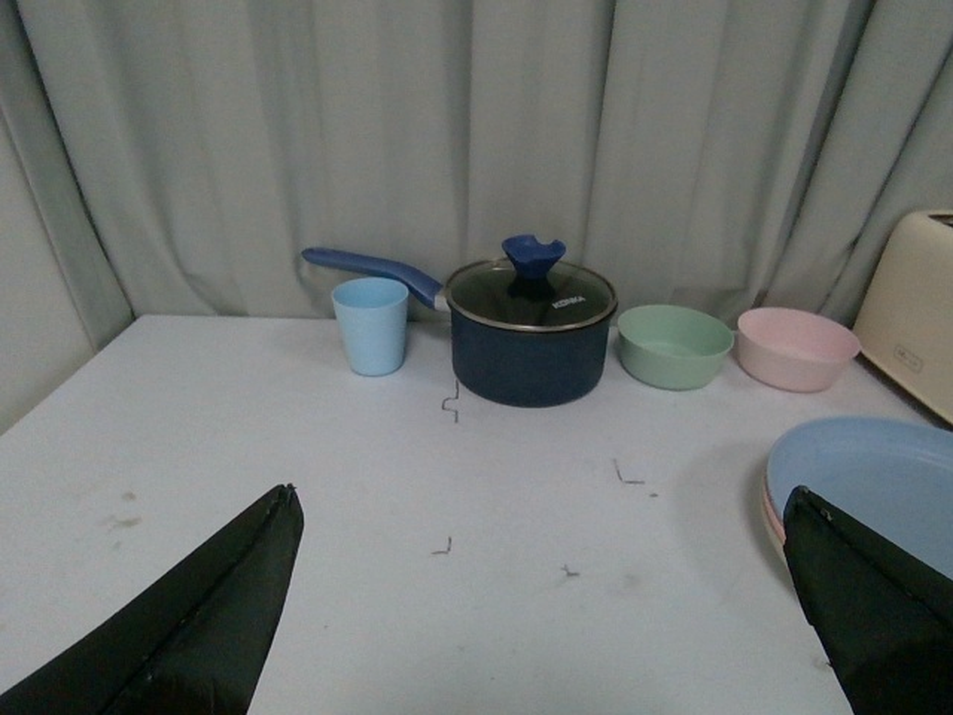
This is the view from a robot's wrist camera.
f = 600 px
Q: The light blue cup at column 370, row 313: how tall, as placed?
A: In this pose, the height of the light blue cup at column 370, row 313 is 8.8 centimetres.
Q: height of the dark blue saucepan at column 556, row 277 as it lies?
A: As it sits, the dark blue saucepan at column 556, row 277 is 13.7 centimetres tall.
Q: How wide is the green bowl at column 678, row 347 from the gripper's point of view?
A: The green bowl at column 678, row 347 has a width of 11.2 centimetres.
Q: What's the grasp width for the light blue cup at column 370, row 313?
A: For the light blue cup at column 370, row 313, the width is 6.5 centimetres.
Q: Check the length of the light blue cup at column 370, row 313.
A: The physical length of the light blue cup at column 370, row 313 comes to roughly 10.3 centimetres.
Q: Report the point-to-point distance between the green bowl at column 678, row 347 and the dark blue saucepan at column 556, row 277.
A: The Euclidean distance from the green bowl at column 678, row 347 to the dark blue saucepan at column 556, row 277 measures 17.7 centimetres.
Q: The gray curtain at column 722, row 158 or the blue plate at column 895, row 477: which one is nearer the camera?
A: The gray curtain at column 722, row 158 and the blue plate at column 895, row 477 differ in depth, and the closer of them is the blue plate.
